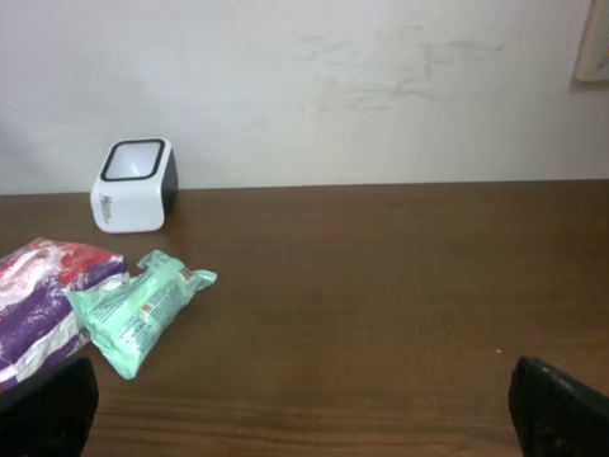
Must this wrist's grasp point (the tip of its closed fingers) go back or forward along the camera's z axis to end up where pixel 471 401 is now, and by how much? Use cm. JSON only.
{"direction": "forward", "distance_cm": 19.5}

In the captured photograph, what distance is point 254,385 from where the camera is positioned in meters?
0.31

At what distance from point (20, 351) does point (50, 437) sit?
25.9cm

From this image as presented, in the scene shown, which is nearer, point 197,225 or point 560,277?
point 560,277

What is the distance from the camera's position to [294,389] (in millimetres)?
305

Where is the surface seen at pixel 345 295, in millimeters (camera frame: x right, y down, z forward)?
(40, 64, 400)

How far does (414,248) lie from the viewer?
1.538 ft

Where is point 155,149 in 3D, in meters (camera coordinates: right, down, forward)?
(-0.206, -0.110, 0.565)

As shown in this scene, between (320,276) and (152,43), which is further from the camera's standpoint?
(152,43)

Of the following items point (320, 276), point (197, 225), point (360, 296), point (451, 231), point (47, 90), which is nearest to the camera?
point (360, 296)

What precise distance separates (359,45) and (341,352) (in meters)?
0.40

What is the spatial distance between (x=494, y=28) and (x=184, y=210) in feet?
1.56

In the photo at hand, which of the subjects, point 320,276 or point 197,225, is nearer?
point 320,276

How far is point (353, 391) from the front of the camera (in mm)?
302

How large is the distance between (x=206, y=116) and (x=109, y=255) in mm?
300

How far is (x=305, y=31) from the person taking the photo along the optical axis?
533mm

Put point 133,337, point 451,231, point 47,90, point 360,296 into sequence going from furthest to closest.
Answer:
point 47,90
point 451,231
point 360,296
point 133,337

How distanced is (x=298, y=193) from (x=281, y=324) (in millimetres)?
283

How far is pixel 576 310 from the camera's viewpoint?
14.41 inches

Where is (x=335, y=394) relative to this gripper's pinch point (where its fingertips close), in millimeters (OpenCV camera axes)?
(24, 86, 206)

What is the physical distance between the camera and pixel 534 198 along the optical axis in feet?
1.85

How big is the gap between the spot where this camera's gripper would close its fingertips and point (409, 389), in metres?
0.24

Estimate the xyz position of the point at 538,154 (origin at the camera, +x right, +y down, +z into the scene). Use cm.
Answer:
(34.1, -10.8, 60.1)

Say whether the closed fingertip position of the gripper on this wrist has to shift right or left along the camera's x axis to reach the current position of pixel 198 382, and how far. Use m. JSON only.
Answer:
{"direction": "left", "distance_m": 0.080}

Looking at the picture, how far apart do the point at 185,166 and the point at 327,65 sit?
263 millimetres

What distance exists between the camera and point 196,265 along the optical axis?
1.500 ft

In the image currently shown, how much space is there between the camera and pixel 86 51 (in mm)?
557
